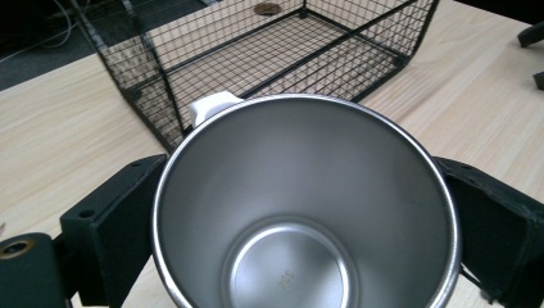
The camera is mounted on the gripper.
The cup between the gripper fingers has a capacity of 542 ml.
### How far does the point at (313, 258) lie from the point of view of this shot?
around 10.7 cm

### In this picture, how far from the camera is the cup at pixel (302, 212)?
around 11.4 cm

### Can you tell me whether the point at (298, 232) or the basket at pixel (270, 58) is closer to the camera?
the point at (298, 232)

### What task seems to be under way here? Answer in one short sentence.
The gripper seems to be picking up or moving a cup near a wire basket.

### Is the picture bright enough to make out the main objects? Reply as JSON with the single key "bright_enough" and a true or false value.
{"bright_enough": true}

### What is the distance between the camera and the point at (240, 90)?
around 34.6 cm

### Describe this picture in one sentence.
A metal-lined cup sits between dark gripper fingers above a light wood table, with a black wire basket behind it.

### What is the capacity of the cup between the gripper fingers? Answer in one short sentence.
The cup has a capacity of 542 ml.

